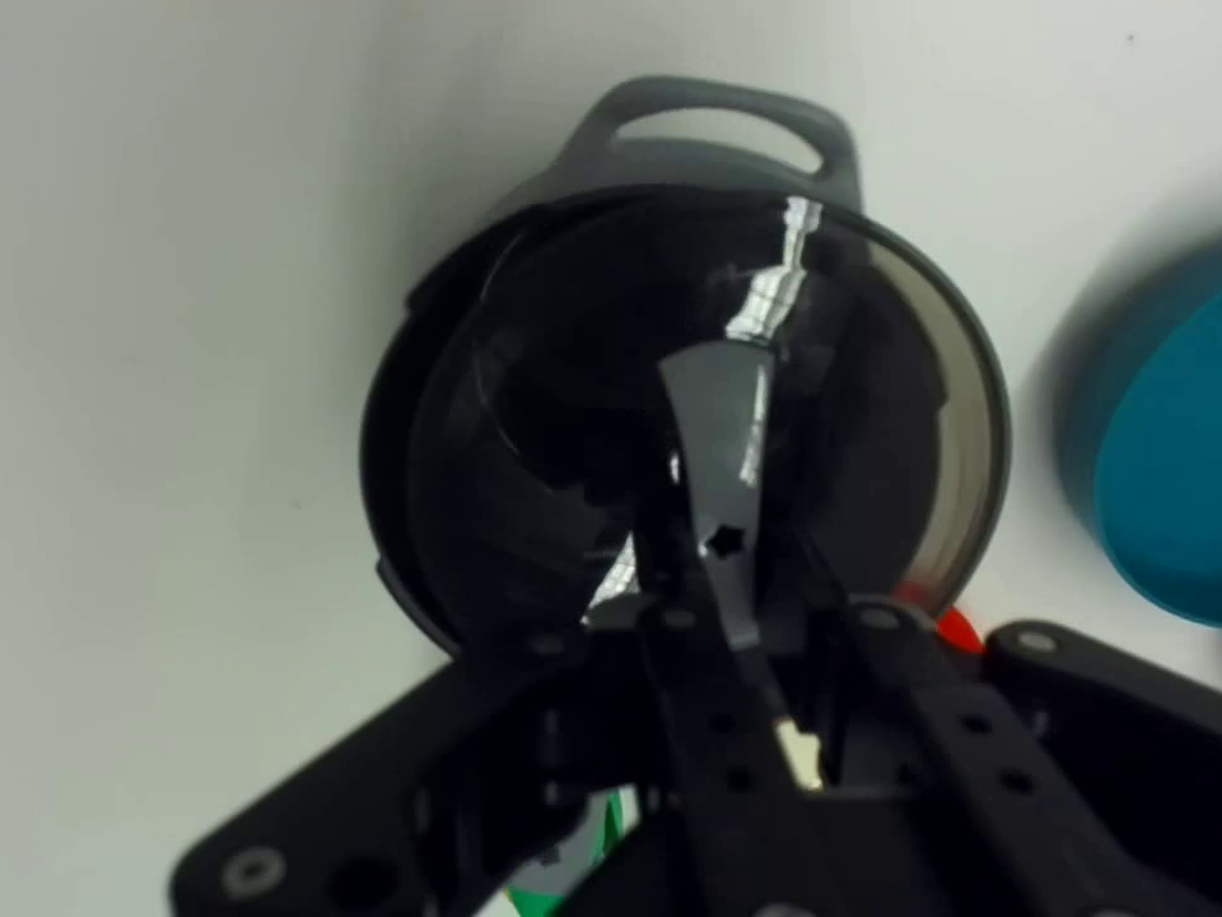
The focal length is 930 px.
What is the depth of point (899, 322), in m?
0.168
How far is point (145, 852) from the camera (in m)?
0.364
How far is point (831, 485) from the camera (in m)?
0.179
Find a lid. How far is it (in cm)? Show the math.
Position in the image: (704, 265)
Edges: (416, 423), (998, 387)
Size in pixels = sqrt((998 - 416)**2 + (423 - 387)**2) = 583 px
Actual size ~ 10.9 cm
Distance = focal length * actual size / size in pixels = 930 * 10.9 / 583 = 17.4 cm
